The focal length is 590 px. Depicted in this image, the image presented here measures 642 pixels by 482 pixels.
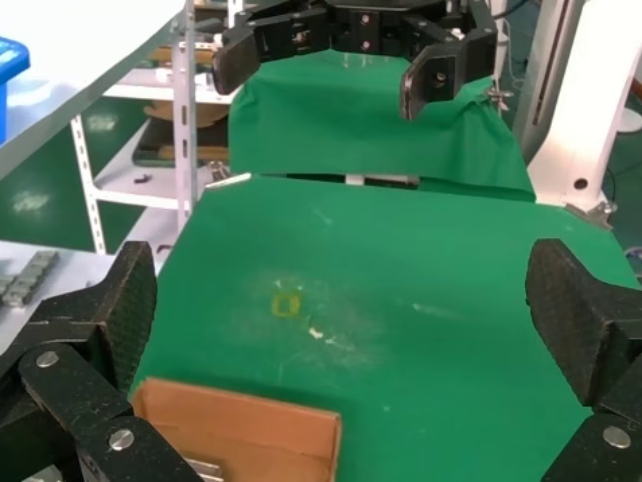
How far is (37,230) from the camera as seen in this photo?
2161mm

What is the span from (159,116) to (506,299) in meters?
1.58

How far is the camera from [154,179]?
1.74m

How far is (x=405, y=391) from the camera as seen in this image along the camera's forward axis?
58.8 cm

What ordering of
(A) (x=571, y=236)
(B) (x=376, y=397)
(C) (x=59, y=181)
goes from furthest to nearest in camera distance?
1. (C) (x=59, y=181)
2. (A) (x=571, y=236)
3. (B) (x=376, y=397)

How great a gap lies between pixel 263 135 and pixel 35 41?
2.909 feet

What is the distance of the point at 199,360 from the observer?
0.60 m

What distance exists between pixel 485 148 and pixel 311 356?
913mm

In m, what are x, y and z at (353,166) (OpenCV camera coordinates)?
(0.078, -0.185, 1.447)

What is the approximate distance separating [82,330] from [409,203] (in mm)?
791

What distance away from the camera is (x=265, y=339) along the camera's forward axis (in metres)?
0.63

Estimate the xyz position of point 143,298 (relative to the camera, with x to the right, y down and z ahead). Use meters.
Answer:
(-0.043, 0.014, 0.141)

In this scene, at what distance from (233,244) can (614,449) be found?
2.308 feet

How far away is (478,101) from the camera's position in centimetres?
134.6

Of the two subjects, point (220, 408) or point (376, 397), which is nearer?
point (220, 408)

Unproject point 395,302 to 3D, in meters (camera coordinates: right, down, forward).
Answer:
(0.086, 0.072, 0.696)

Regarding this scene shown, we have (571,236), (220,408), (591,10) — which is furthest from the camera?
(591,10)

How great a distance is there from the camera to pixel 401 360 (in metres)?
0.62

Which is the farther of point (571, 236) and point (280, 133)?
point (280, 133)

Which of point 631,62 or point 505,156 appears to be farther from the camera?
point 631,62

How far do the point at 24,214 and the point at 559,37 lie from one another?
2.00 metres

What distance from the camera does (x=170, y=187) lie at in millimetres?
1705

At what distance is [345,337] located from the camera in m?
0.64
